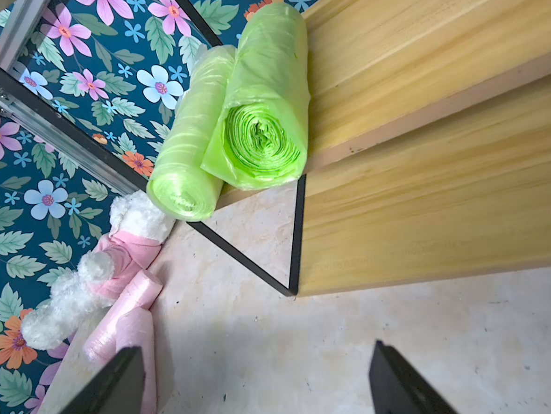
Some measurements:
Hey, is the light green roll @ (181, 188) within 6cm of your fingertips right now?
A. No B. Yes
A.
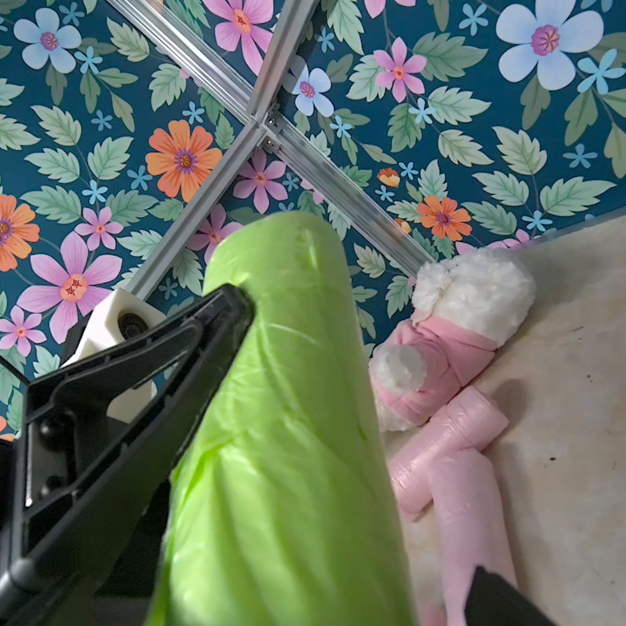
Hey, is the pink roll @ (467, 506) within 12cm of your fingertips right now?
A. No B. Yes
A.
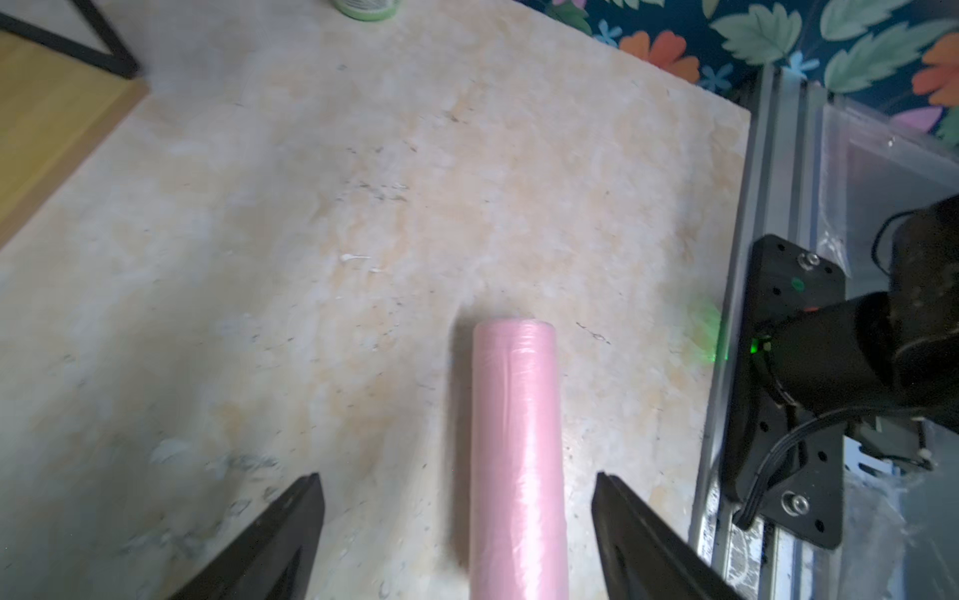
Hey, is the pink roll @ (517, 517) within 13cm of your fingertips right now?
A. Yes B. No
A.
